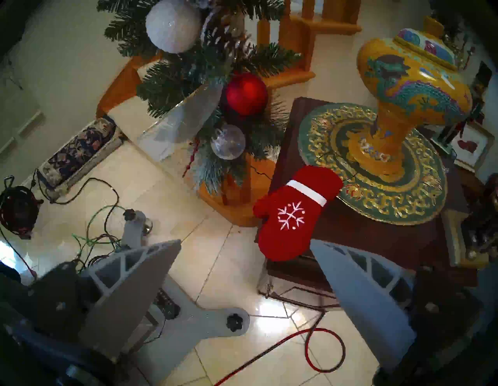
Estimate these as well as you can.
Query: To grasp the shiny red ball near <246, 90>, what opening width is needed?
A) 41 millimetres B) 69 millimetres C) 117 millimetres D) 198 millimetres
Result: B
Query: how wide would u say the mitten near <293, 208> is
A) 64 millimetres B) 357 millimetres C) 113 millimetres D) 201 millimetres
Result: A
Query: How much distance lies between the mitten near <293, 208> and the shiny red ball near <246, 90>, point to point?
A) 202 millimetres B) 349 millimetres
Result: A
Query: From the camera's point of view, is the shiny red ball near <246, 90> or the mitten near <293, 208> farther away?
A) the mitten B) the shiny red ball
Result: B
